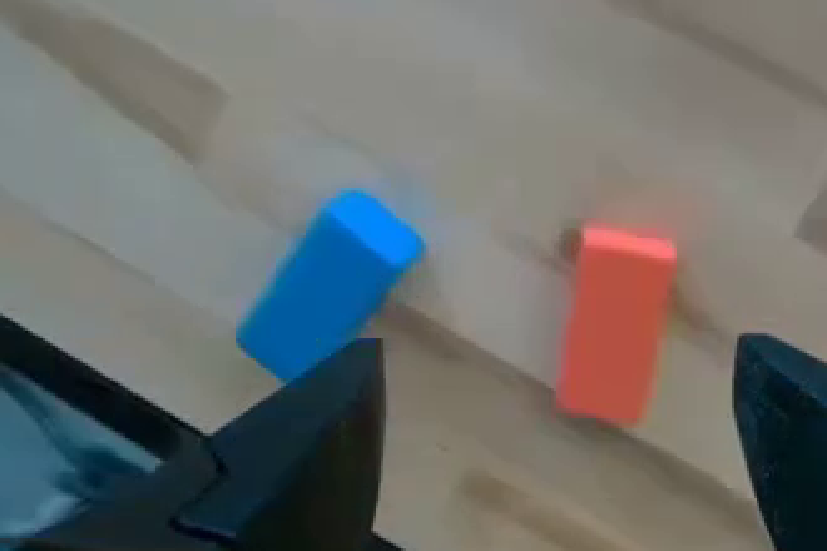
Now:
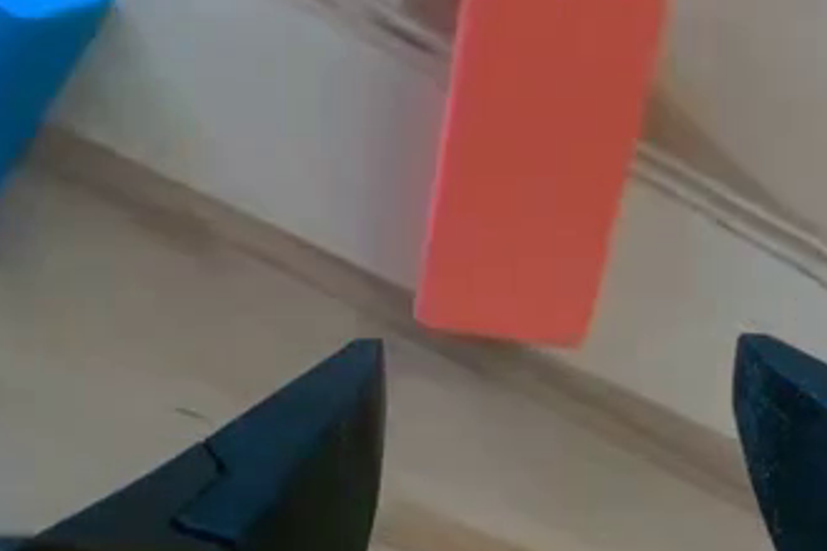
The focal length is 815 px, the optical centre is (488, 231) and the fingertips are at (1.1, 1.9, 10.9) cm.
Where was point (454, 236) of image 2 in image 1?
[574, 364]
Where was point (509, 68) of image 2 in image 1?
[599, 286]
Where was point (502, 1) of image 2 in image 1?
[595, 257]
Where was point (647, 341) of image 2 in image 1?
[677, 423]
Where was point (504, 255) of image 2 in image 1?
[598, 374]
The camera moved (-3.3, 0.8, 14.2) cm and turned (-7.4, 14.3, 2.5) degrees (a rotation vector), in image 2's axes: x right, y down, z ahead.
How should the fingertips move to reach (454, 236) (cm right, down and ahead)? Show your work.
Same point in image 1: (574, 364)
Lens distortion: small
With the camera's turn undone = (574, 364) rotated by (7.4, -14.3, -2.5) degrees = (373, 258)
Disparity in x = 373 - 454 = -81 px
Pixels from centre = 373 - 488 = -115 px
Depth = (focal length * move right - pixels from centre * move ahead) / disparity = (815 * (-3.3) - (-115) * 14.2) / (-81) = (-2689.5 - (-1633)) / (-81) = -1056.5 / (-81) = 13.0 cm
Right of the camera = (x - centre x) * depth / focal length = (454 - 488) * 13.0 / 815 = -0.5 cm
Down from the camera = (y - centre y) * depth / focal length = (236 - 231) * 13.0 / 815 = 0.1 cm
Offset = (right, down, depth) - fingertips = (-0.5, 0.1, 13.0) - (1.1, 1.9, 10.9) = (-1.6, -1.8, 2.1) cm
Between the fingers? no
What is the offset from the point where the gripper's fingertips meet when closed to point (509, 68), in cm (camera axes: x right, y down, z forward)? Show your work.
Same point in image 1: (599, 286)
Lens distortion: small
With the camera's turn undone = (599, 286) rotated by (7.4, -14.3, -2.5) degrees = (394, 180)
Disparity in x = 394 - 509 = -115 px
Pixels from centre = 394 - 488 = -94 px
Depth = (focal length * move right - pixels from centre * move ahead) / disparity = (815 * (-3.3) - (-94) * 14.2) / (-115) = (-2689.5 - (-1334.8)) / (-115) = -1354.7 / (-115) = 11.8 cm
Right of the camera = (x - centre x) * depth / focal length = (509 - 488) * 11.8 / 815 = 0.3 cm
Down from the camera = (y - centre y) * depth / focal length = (68 - 231) * 11.8 / 815 = -2.4 cm
Offset = (right, down, depth) - fingertips = (0.3, -2.4, 11.8) - (1.1, 1.9, 10.9) = (-0.8, -4.3, 0.9) cm
Between the fingers? no
